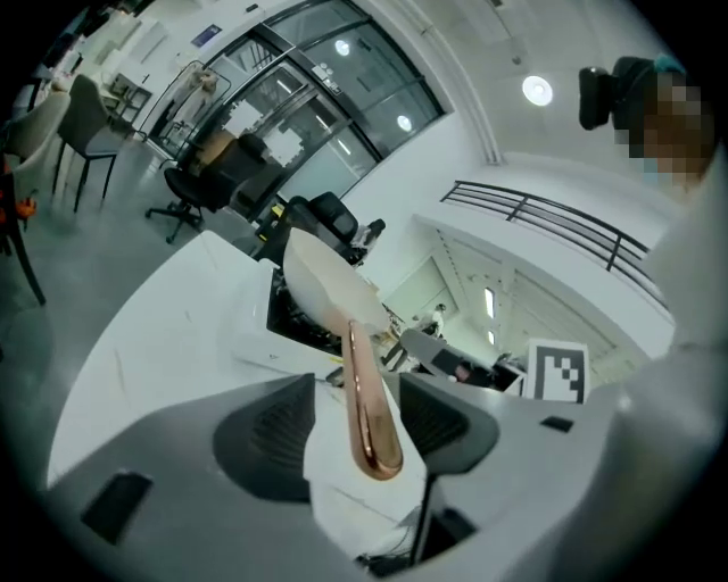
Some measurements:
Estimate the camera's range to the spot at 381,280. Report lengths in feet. 12.8
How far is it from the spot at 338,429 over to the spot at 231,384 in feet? 0.7
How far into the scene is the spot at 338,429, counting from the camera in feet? 0.9
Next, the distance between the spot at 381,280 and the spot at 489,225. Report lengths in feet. 7.9
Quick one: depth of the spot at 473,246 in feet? 7.8
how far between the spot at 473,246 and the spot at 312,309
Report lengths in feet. 9.5
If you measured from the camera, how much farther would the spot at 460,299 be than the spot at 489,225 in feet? 10.7
